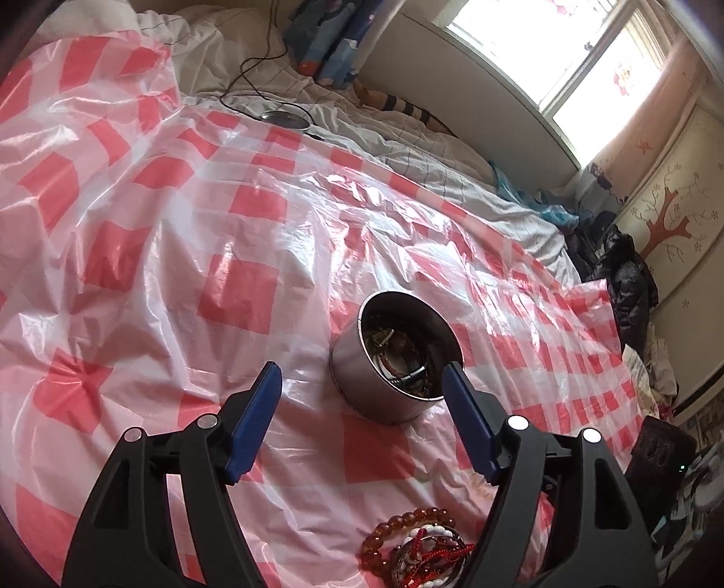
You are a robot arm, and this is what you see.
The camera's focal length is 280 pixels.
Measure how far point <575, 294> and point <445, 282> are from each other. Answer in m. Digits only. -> 0.638
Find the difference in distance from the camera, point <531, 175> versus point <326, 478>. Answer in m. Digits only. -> 0.910
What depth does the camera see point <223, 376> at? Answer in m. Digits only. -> 0.165
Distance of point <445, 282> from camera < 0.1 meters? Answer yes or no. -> No
